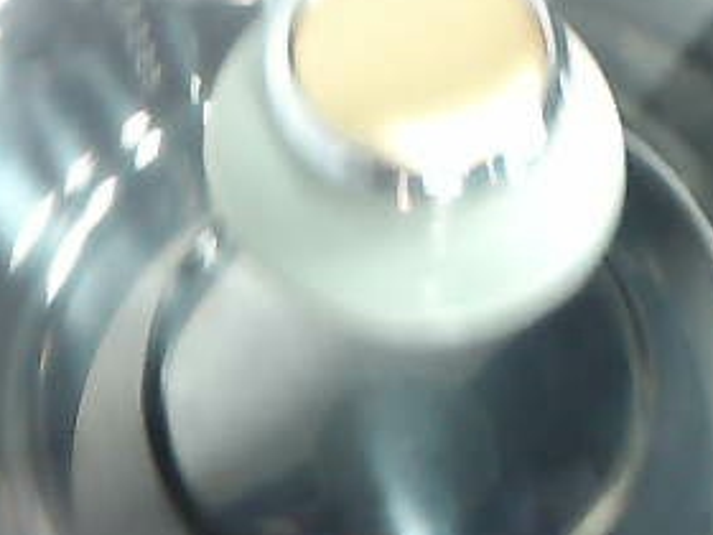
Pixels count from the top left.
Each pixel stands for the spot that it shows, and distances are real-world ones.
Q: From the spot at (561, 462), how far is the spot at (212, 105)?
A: about 14.3 centimeters
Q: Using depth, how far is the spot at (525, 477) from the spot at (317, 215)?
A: about 13.2 centimeters
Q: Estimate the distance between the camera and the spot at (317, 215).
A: about 19.2 centimeters
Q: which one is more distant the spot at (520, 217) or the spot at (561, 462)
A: the spot at (561, 462)
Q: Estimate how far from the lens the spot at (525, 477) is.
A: about 29.7 centimeters
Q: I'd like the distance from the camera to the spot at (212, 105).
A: about 20.9 centimeters
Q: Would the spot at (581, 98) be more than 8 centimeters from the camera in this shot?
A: yes
